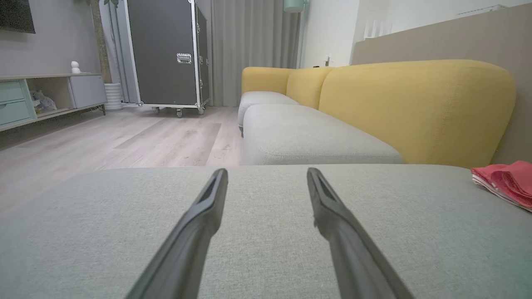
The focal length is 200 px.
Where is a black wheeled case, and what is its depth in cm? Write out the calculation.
Location: (166, 53)
Opposite edges: (134, 59), (201, 56)
Size in the image = sqrt((201 - 134)^2 + (59 - 56)^2) = 67 px
Real size ≈ 72.8 cm
Depth = focal length * real size / size in the image = 200 * 72.8 / 67 = 217.3 cm
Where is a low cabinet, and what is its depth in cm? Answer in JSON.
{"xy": [45, 98], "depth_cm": 178.3}
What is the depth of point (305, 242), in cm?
24.6
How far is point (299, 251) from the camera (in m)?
0.23
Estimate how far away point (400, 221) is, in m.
0.29
